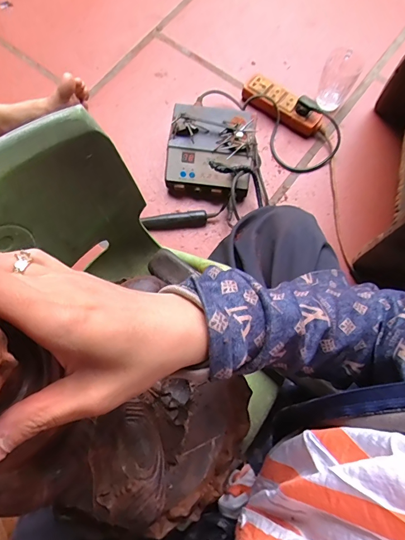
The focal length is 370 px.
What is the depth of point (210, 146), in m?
0.734
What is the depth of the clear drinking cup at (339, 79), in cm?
81.6
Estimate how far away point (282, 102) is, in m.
0.807
